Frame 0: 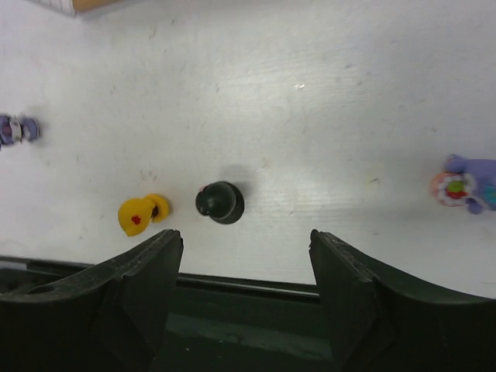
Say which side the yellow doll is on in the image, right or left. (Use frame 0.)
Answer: Left
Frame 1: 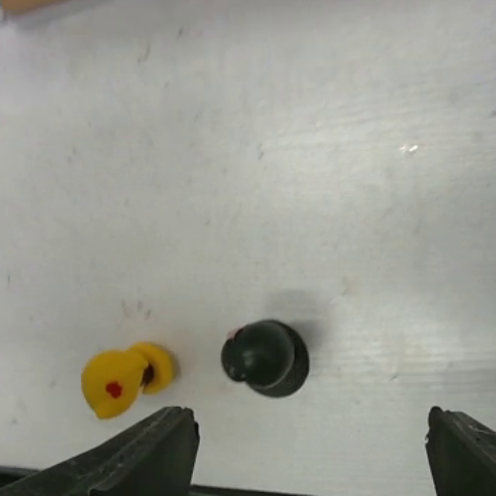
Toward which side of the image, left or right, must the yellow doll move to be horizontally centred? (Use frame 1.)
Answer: Right
